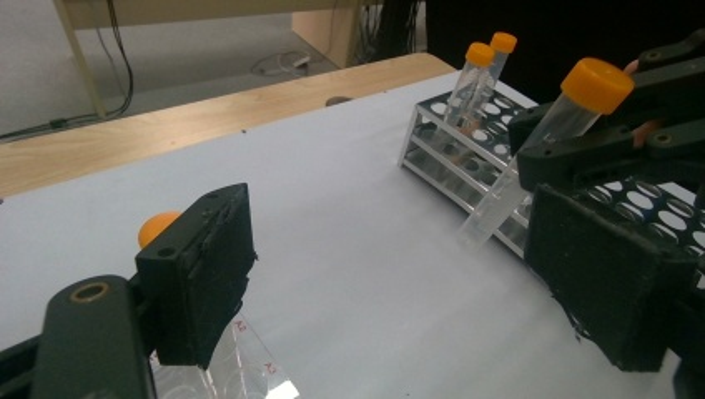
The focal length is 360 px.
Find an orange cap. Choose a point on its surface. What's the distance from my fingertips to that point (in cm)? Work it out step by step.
Where the fingertips would meet: at (384, 205), depth ~ 11.2 cm
Orange cap: at (597, 87), depth ~ 12.5 cm
Ahead = object depth - fingertip depth = 12.5 - 11.2 = 1.3 cm
Right of the fingertips ~ 7.6 cm
Down from the fingertips ~ -4.1 cm
Distance = sqrt(ahead**2 + right**2 + down**2) = sqrt(1.3**2 + 7.6**2 + (-4.1)**2) = 8.7 cm
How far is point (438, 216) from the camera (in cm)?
33.2
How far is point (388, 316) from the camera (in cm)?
25.6
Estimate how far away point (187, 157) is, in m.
0.336
